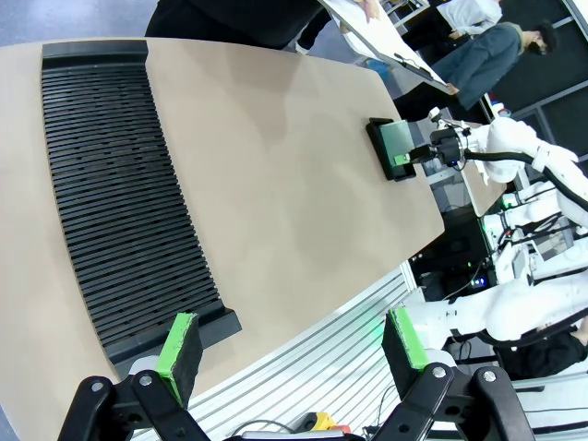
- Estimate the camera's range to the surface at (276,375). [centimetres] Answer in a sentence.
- The surface at (276,375) is at a depth of 66.0 cm.
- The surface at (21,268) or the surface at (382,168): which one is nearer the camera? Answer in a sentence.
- Checking the surface at (21,268) against the surface at (382,168), the one with less depth is the surface at (21,268).
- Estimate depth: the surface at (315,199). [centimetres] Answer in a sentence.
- The surface at (315,199) has a depth from the camera of 66.8 cm.
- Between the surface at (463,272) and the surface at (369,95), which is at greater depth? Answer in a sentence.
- Seen from the camera, of the surface at (463,272) and the surface at (369,95) the further one is the surface at (463,272).
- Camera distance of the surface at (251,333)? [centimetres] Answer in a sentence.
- In this image, the depth of the surface at (251,333) is roughly 49.0 cm.
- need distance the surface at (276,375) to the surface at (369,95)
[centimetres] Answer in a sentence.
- The direct distance between the surface at (276,375) and the surface at (369,95) works out to 81.5 cm.
